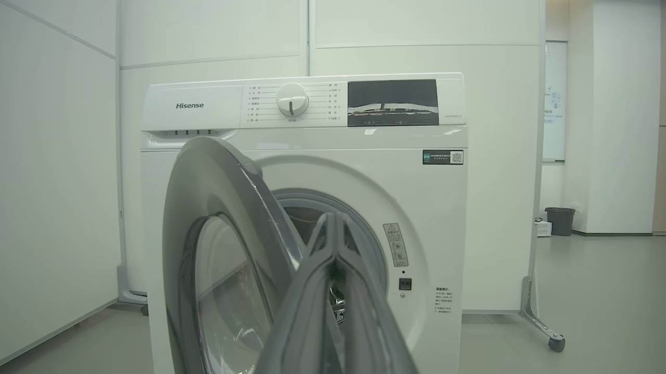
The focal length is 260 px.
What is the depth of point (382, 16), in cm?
95.3
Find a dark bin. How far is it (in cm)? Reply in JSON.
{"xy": [560, 214], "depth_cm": 280.3}
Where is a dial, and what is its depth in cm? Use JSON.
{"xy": [292, 100], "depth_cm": 41.8}
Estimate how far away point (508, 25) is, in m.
0.925
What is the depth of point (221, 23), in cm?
100.5
